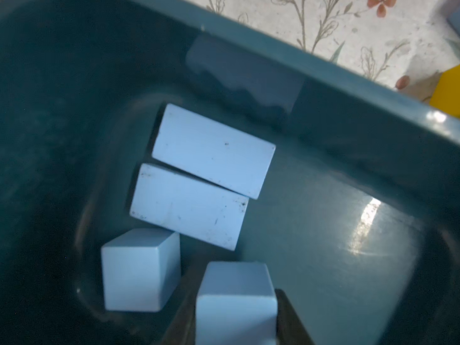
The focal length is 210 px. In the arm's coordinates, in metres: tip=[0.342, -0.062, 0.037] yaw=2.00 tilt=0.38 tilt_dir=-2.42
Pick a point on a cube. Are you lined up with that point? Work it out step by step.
Cube: pixel (236, 304)
Where the gripper would land: (242, 299)
Error right in the image ≈ 0.000 m
Error up in the image ≈ 0.012 m (measured parallel to the ground, though from here the point appears below the landing spot)
Image right, in the arm's axes = (cos(yaw), sin(yaw)) = (cos(2.00), sin(2.00)) = (-0.416, 0.909)
Image up, in the arm's axes = (-sin(yaw), cos(yaw)) = (-0.909, -0.416)
Move = error right × image right + error up × image up = 0.000 × (-0.416, 0.909) + 0.012 × (-0.909, -0.416) = (-0.011, -0.005) m
Goal = tip + move = (0.342, -0.062) + (-0.011, -0.005) = (0.331, -0.067) m
Length of the move = √((-0.011)² + (-0.005)²) = 0.012 m
Lined up (within 0.02 m)? 0.012 < 0.02, so yes
